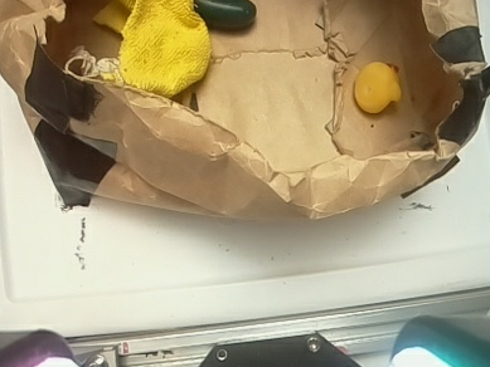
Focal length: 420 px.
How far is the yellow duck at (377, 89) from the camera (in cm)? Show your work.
Physical size ≈ 3.4 cm
Endpoints: (377, 62), (377, 113)
Apparent size = 113 - 62 = 51 px
Distance from the camera = focal length * physical size / apparent size = 420 * 3.4 / 51 = 28.0 cm
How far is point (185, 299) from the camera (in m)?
0.29
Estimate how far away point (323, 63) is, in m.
0.30
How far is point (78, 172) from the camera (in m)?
0.26
